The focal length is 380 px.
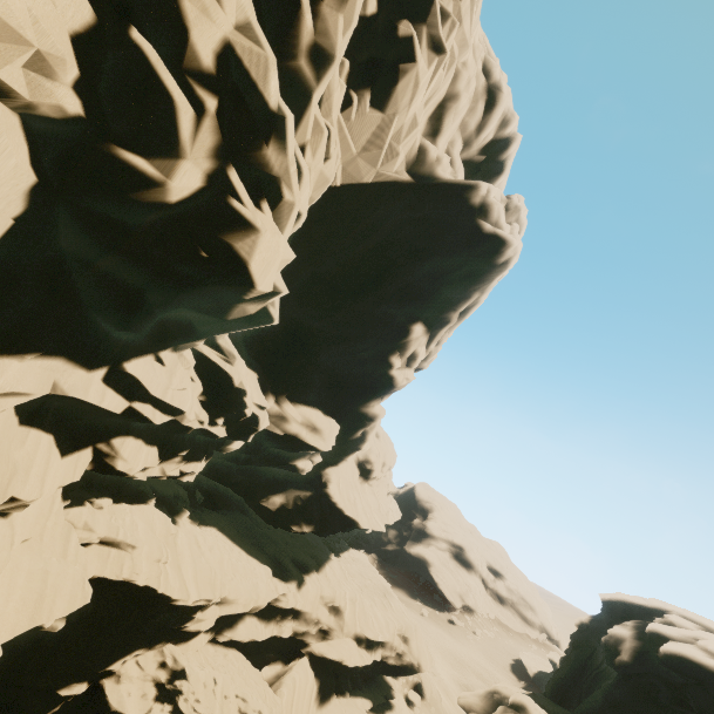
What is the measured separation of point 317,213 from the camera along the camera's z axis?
62.7 feet

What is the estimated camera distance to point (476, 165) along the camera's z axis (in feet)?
94.6

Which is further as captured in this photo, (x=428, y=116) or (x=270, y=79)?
(x=428, y=116)

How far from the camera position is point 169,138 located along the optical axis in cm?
713

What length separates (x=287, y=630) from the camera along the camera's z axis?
26447 millimetres

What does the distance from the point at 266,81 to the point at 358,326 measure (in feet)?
62.0

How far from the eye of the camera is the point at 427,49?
17144mm

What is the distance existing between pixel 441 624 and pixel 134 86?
251 ft

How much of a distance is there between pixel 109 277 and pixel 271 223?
12.6ft

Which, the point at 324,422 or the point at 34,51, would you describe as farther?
the point at 324,422

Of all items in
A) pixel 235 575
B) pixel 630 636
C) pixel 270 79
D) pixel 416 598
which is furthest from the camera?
pixel 416 598

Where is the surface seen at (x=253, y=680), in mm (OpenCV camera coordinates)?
(-5779, 18164, 20719)

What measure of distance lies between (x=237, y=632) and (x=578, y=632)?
30287 millimetres

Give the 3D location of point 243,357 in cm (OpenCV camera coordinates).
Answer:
(-615, 1, 2032)

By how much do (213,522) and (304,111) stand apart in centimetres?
2749

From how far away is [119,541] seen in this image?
14.4m

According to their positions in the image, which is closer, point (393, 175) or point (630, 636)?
point (393, 175)

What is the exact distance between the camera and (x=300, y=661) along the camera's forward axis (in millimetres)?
25761

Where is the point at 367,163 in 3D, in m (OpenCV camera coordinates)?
(0.54, -9.65, 18.93)

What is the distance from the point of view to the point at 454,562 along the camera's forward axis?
3028 inches

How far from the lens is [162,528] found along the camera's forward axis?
59.6 ft

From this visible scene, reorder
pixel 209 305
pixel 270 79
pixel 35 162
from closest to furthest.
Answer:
pixel 35 162 < pixel 270 79 < pixel 209 305

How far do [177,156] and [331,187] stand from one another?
38.4 feet
